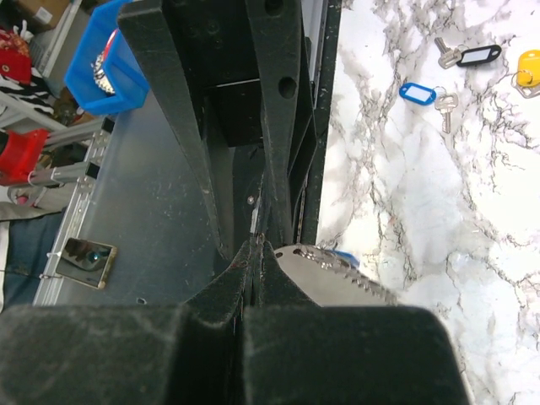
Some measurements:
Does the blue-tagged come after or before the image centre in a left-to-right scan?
After
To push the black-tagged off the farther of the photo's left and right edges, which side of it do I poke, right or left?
Right
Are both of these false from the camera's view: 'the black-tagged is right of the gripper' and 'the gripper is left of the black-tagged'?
No
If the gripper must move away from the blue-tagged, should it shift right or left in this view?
Left
